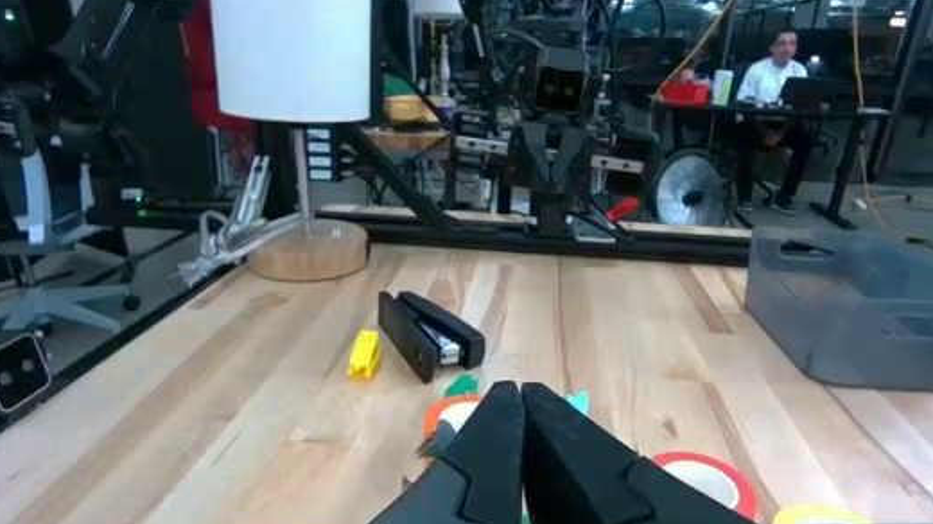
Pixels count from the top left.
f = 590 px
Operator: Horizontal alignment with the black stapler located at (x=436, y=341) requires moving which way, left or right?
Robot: Should be left.
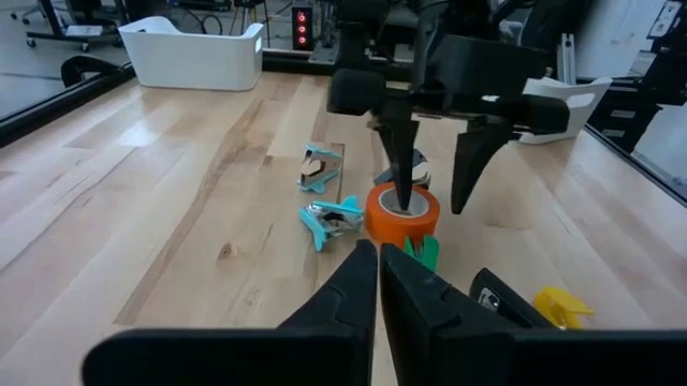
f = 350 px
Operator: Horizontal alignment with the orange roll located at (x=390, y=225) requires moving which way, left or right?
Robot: Should be right.
